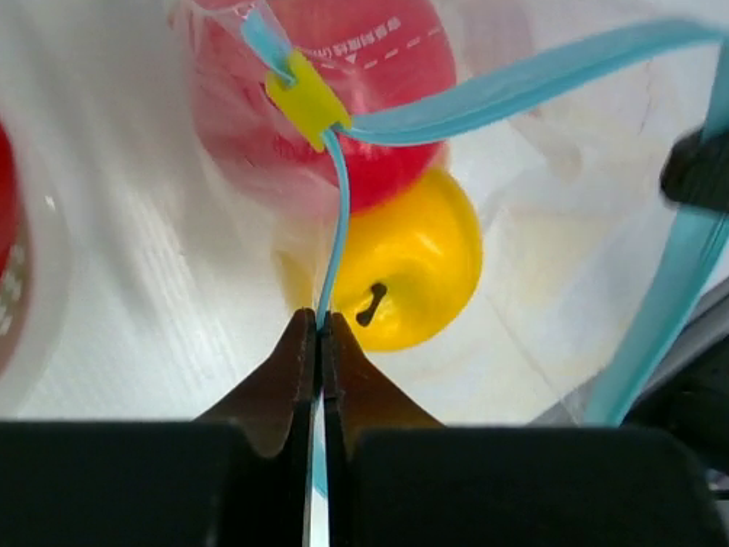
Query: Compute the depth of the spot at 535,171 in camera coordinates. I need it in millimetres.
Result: 382 millimetres.
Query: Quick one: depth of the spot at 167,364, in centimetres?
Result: 27.4 centimetres.
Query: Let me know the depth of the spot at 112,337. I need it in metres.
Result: 0.258 metres.
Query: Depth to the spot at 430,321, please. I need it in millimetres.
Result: 212 millimetres.
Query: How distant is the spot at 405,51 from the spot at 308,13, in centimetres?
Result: 2.8 centimetres.
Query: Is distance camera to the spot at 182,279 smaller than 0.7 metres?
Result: Yes.
